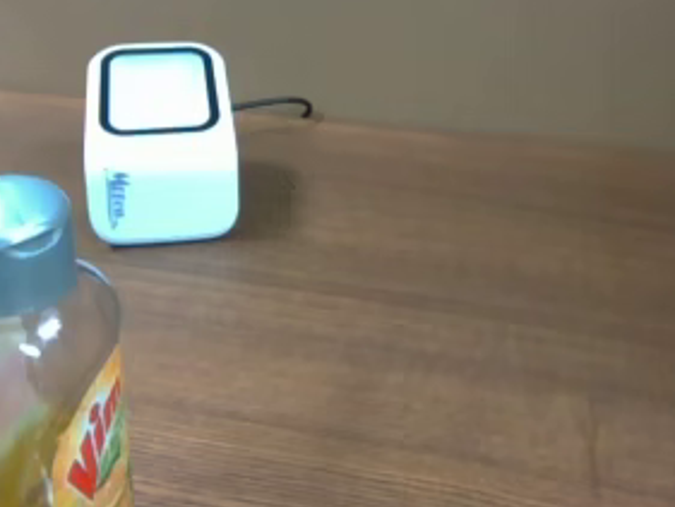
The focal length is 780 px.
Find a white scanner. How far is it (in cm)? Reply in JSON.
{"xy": [164, 181], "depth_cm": 45.5}
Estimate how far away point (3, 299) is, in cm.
18.8
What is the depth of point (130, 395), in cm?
35.8
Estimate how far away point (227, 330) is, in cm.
40.2
